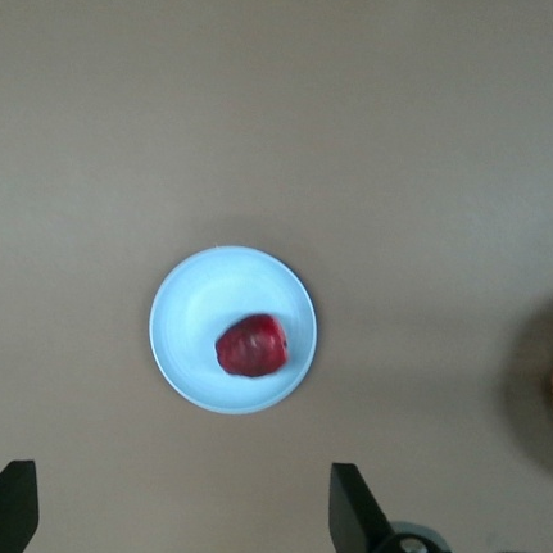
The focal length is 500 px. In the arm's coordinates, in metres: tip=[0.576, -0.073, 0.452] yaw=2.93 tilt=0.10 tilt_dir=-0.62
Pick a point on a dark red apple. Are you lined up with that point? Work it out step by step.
Dark red apple: pixel (252, 349)
Spot straight below the gripper: (239, 342)
Offset right in the image ~ 0.014 m
Offset up in the image ~ -0.008 m
Image right, in the arm's axes = (cos(yaw), sin(yaw)) = (cos(2.93), sin(2.93)) = (-0.978, 0.210)
Image up, in the arm's axes = (-sin(yaw), cos(yaw)) = (-0.210, -0.978)
Move = offset right * image right + offset up * image up = 0.014 * (-0.978, 0.210) + (-0.008) * (-0.210, -0.978) = (-0.012, 0.011) m
Goal = tip + move = (0.576, -0.073) + (-0.012, 0.011) = (0.564, -0.062) m
Length of the move = sqrt((-0.012)**2 + 0.011**2) = 0.016 m
Lined up (within 0.02 m)? 0.016 < 0.02, so yes
